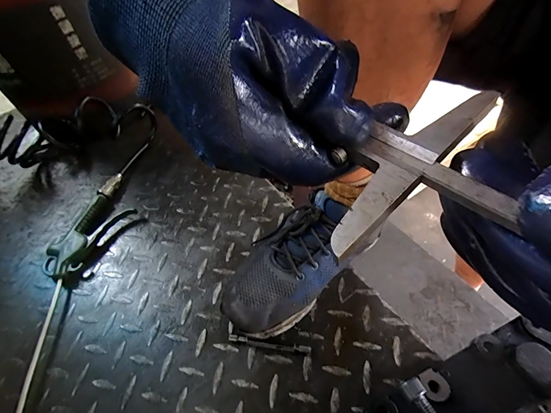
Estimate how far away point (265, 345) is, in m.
0.33
